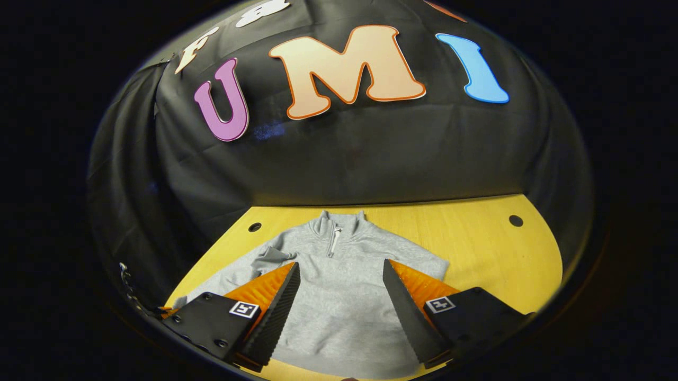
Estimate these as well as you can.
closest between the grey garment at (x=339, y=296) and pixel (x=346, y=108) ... the grey garment at (x=339, y=296)
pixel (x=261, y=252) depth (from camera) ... 35.0 cm
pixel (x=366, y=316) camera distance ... 19.7 cm
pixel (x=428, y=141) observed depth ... 37.7 cm
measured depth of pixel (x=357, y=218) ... 45.5 cm
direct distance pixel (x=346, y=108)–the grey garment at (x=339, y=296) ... 47.4 cm
